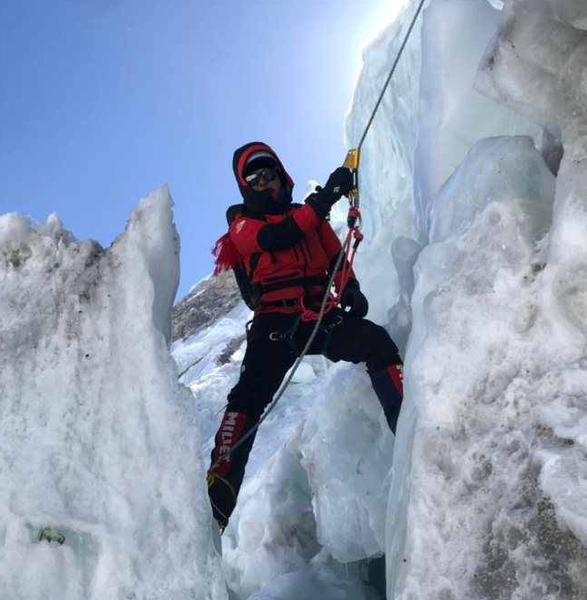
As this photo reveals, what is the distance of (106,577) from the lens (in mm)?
1802

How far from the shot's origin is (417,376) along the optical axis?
7.21 ft

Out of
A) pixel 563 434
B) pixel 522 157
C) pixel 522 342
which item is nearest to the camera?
pixel 563 434

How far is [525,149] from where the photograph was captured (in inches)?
101

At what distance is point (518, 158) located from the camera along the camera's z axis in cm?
252

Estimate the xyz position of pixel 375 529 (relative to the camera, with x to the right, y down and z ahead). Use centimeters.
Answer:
(49, 138, 365)

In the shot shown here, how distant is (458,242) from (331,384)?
2.07m

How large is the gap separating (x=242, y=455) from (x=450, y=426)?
109cm

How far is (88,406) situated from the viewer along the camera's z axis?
6.72ft

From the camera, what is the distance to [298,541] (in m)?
4.73

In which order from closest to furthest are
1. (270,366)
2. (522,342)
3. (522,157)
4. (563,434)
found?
(563,434), (522,342), (522,157), (270,366)

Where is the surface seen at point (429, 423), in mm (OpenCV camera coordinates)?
(464, 424, 2085)

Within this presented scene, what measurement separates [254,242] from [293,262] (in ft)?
0.80

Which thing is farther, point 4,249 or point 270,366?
point 270,366

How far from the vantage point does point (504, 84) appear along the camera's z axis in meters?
2.48

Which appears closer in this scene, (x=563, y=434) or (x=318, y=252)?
(x=563, y=434)

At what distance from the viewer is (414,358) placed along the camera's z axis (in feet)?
7.54

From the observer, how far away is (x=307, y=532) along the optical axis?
15.6 ft

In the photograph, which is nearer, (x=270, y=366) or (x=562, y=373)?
(x=562, y=373)

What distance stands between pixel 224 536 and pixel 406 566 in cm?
435

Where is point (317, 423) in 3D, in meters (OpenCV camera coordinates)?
(0.17, 0.87, 4.33)

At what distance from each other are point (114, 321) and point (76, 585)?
841 millimetres

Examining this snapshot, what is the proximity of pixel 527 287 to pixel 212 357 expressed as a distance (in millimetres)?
14039
